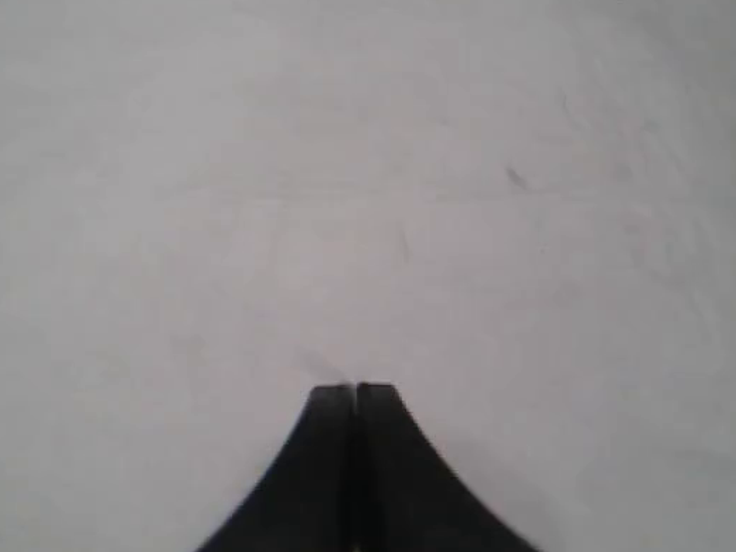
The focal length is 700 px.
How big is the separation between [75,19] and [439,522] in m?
0.36

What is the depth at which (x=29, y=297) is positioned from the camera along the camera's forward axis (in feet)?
0.81

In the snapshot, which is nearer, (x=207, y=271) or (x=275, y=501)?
(x=275, y=501)

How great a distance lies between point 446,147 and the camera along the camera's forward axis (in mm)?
291

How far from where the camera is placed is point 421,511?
8.0 centimetres

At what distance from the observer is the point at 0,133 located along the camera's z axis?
304 mm

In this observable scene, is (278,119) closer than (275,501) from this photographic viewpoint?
No

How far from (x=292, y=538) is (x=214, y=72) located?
292 mm

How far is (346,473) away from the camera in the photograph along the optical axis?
9.6cm

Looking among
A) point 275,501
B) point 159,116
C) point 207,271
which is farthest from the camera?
point 159,116

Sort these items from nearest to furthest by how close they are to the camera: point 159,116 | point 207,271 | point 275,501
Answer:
point 275,501
point 207,271
point 159,116

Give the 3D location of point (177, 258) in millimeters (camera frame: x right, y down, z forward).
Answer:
(-71, -7, 257)

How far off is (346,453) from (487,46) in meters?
0.28

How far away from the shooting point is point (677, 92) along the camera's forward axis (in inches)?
12.24

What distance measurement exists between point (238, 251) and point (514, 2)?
0.21 meters

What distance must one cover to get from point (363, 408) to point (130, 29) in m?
0.31

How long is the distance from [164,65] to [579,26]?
0.20 m

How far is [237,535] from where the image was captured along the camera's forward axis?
0.07 metres

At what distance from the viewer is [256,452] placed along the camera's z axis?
0.21 m

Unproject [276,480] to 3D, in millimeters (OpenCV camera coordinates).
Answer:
(-11, 25, 86)

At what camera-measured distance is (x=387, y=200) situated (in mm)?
273

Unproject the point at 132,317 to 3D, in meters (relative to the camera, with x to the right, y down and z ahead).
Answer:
(-0.082, 0.014, 0.241)

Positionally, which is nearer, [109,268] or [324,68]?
[109,268]
